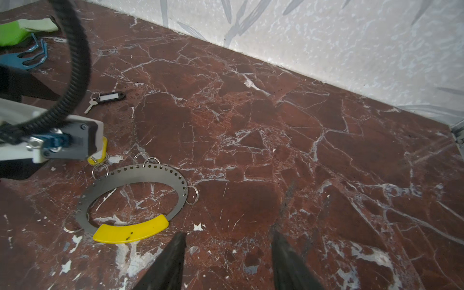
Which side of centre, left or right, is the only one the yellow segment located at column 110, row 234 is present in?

left

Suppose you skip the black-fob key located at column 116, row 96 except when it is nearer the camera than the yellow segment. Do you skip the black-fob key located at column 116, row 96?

yes

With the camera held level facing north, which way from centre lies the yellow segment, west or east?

west

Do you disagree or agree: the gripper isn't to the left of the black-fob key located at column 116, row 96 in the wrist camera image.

agree

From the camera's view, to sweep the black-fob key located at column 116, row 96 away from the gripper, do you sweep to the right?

no

